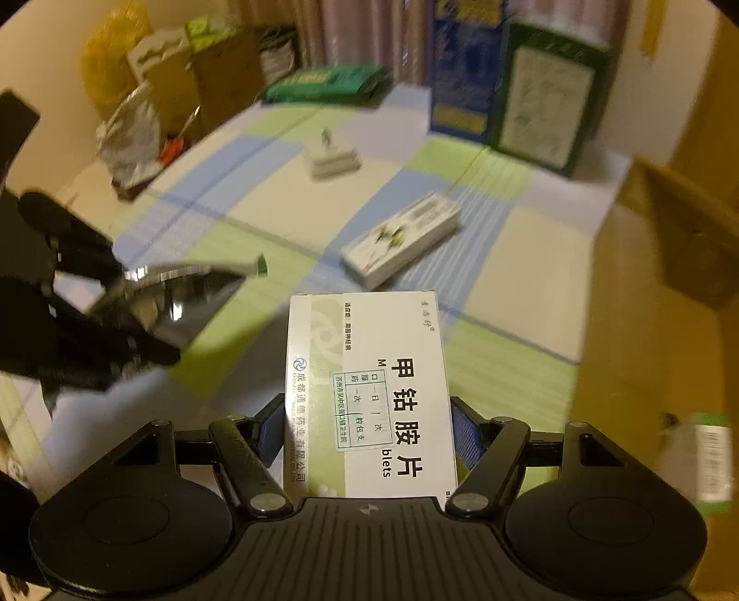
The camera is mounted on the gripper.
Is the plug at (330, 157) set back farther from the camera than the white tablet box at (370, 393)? yes
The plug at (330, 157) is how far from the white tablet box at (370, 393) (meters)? about 0.336 m
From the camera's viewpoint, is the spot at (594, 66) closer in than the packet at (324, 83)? yes
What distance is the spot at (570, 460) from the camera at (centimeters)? about 6.5 cm
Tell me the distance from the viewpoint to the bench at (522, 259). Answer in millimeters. about 307 mm
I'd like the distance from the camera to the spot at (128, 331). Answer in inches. about 6.1 in
